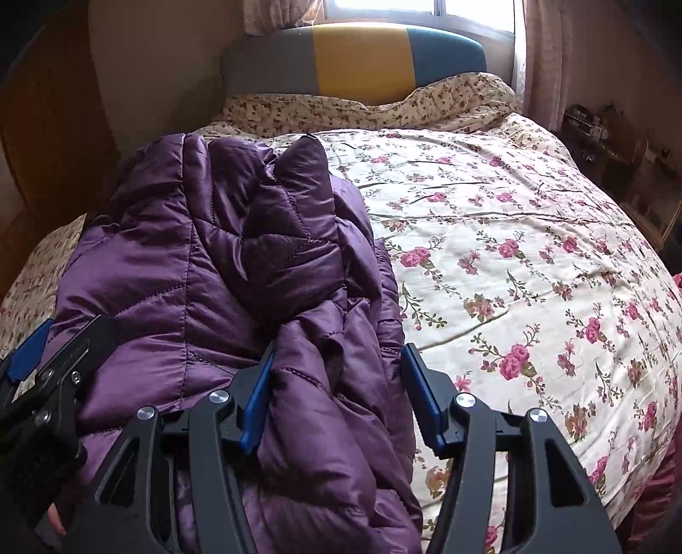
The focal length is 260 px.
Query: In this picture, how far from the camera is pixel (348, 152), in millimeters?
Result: 378 millimeters.
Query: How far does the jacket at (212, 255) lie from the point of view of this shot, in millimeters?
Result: 123 millimeters.
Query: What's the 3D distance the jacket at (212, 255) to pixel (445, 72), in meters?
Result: 1.183 meters.
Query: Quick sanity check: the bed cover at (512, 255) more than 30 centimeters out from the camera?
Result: No.
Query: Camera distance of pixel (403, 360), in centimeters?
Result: 11.0 centimeters.
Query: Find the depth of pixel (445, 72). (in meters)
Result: 0.750 meters.
